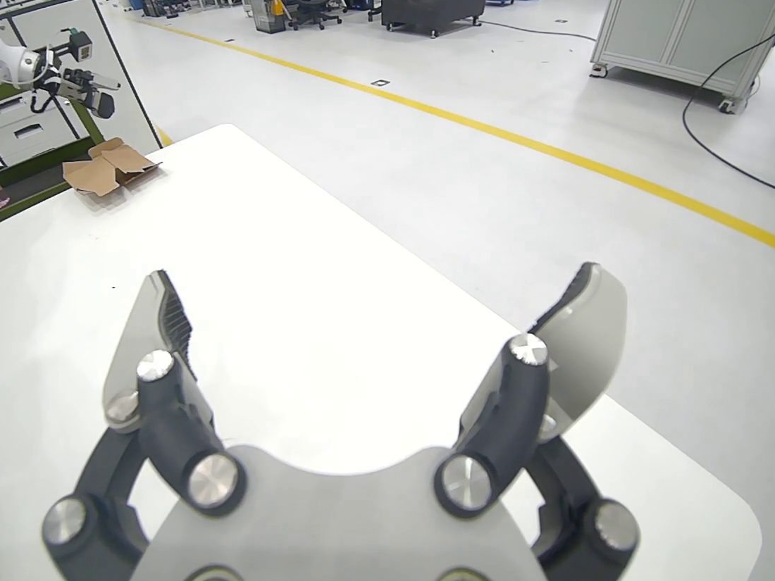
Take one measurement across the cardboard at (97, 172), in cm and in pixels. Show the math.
Real size ≈ 12.9 cm
Endpoints: (72, 186), (136, 151)
Apparent size = √((136 − 72)² + (186 − 151)²) = 73 px
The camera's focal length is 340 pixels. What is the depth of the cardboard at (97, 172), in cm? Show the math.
Distance = focal length × real size / apparent size = 340 × 12.9 / 73 = 60.1 cm
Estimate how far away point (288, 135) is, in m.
1.90
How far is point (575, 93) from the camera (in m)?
2.23
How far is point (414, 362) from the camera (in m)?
0.35
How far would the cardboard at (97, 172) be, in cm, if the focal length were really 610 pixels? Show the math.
Distance = focal length × real size / apparent size = 610 × 12.9 / 73 = 107.8 cm
